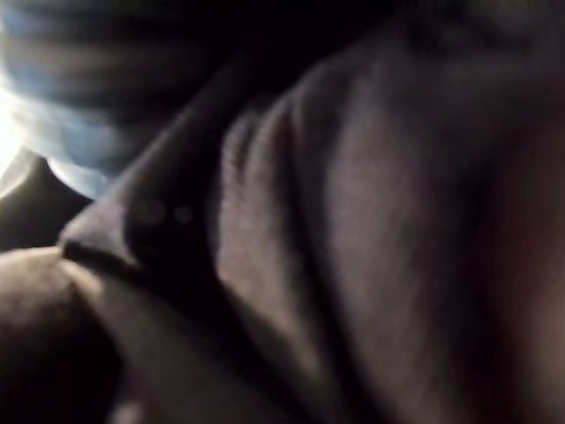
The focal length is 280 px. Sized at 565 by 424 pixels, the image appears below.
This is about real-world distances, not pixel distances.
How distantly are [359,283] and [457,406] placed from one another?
2.6cm

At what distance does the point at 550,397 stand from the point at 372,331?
0.029 m

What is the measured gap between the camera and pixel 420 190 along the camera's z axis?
0.054 meters

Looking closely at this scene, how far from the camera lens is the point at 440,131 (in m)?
0.055

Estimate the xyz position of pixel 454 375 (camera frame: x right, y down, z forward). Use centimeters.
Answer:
(3.3, 2.7, 4.9)

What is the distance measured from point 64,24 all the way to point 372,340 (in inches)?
2.98

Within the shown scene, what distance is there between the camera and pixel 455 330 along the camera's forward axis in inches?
1.95

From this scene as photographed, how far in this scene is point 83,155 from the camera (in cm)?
6.5

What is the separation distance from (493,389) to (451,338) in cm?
1.2

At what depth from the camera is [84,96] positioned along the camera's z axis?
0.054 meters

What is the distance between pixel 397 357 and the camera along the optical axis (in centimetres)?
5.1

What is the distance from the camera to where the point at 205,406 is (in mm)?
49

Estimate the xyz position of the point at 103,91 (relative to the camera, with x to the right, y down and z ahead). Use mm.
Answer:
(-31, -25, 53)

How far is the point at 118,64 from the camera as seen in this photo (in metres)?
0.051

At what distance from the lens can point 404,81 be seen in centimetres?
6.0

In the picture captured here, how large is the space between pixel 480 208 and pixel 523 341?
24 millimetres

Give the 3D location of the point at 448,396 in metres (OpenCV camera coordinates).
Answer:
(0.032, 0.030, 0.049)
